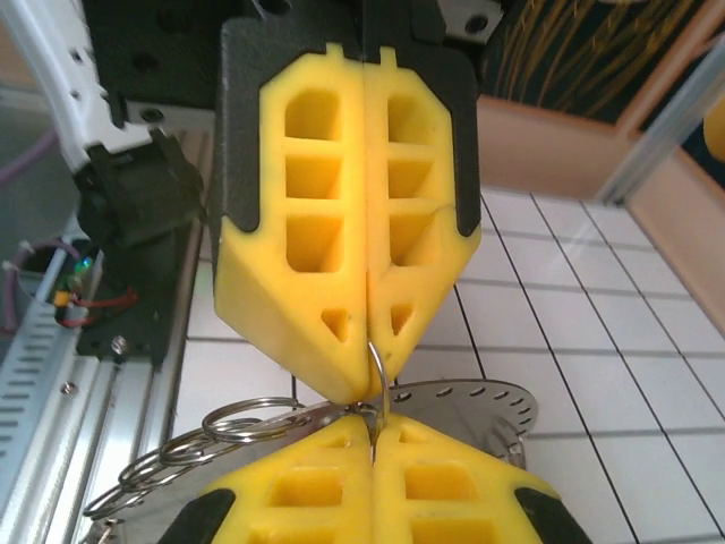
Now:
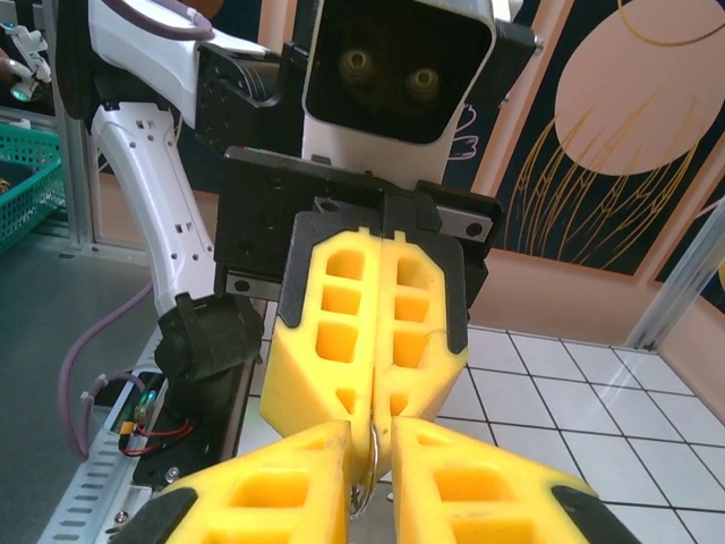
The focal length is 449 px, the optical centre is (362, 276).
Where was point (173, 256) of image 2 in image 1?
[74, 94]
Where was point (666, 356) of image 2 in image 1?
[634, 211]
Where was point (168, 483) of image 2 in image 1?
[116, 353]
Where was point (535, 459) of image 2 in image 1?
[497, 314]
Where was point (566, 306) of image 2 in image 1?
[541, 159]
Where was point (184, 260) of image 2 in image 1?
[89, 99]
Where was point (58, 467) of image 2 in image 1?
out of view
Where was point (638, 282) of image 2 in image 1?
[619, 132]
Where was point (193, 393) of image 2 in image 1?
[129, 259]
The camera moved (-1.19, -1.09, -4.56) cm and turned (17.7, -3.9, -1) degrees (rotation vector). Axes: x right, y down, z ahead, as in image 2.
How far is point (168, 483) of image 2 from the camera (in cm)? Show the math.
Match in image 1: (116, 353)
Lens distortion: small
With the camera's turn undone = (116, 353) rotated by (-17.7, 3.9, 1) degrees = (129, 498)
Disparity in x = 129 − 168 = -39 px
Pixels from centre = 129 − 362 = -233 px
Depth = (focal length × move right − pixels from centre × move ahead) / disparity = (449 × (-1.19) − (-233) × (-4.56)) / (-39) = (-534.31 − 1062.48) / (-39) = -1596.79 / (-39) = 40.9 cm
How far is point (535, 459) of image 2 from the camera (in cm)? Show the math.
Match in image 1: (497, 314)
Lens distortion: small
With the camera's turn undone = (497, 314) rotated by (-17.7, 3.9, 1) degrees = (542, 468)
Disparity in y = 468 − 459 = 9 px, too small to triangulate
Depth ≈ 53.1 cm
